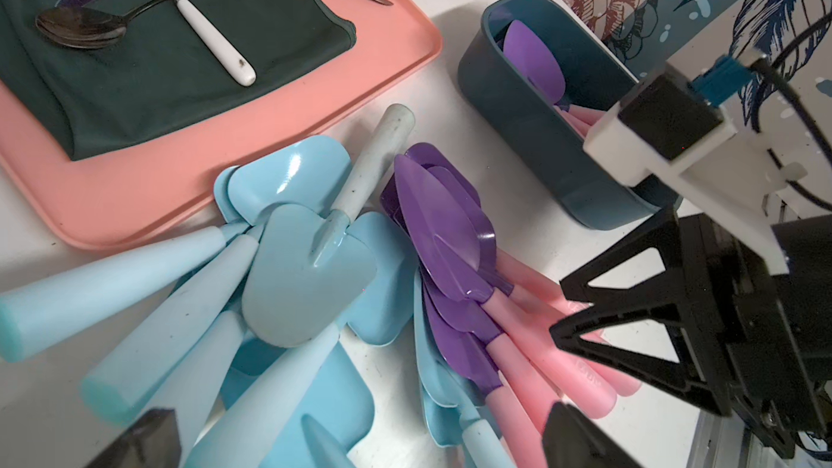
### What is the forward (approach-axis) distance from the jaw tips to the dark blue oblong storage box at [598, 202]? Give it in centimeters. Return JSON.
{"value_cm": 26.2}

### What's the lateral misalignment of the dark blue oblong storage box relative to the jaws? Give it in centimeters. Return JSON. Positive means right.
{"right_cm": 21.5}

